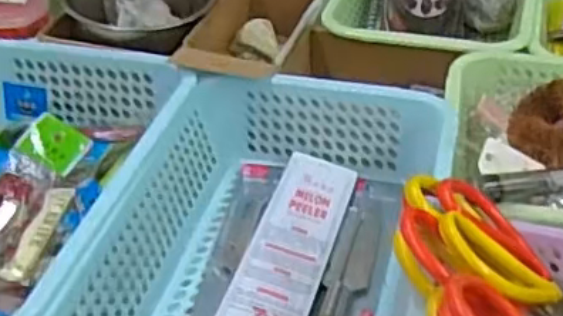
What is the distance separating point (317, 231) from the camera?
0.686 metres

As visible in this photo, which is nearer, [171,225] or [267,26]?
[171,225]

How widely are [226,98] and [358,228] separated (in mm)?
178

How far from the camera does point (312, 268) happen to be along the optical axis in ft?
2.144

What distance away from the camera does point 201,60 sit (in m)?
0.746

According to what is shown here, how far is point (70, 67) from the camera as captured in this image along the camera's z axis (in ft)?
2.711

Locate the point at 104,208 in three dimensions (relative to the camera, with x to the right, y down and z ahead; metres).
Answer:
(-0.130, 0.037, 0.608)

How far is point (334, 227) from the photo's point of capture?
69.6 cm

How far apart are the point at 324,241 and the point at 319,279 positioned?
0.144ft

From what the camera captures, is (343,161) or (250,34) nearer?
(343,161)

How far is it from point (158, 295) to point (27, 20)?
0.372 meters

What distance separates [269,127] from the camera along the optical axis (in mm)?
769

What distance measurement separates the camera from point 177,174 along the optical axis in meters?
0.708

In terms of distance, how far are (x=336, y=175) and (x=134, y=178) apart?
196 mm

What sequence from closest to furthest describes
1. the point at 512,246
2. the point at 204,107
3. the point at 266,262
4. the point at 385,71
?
the point at 512,246
the point at 266,262
the point at 204,107
the point at 385,71

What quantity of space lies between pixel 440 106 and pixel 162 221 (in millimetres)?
258

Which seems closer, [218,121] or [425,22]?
[218,121]

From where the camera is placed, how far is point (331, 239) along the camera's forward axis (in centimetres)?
68.2

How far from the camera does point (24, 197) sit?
69.3cm

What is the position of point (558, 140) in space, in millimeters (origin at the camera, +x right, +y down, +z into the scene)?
(232, -15, 654)

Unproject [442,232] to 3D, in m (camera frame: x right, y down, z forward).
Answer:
(0.105, 0.049, 0.516)

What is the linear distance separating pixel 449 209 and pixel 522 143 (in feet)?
0.519

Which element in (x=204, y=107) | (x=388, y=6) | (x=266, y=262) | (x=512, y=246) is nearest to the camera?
(x=512, y=246)
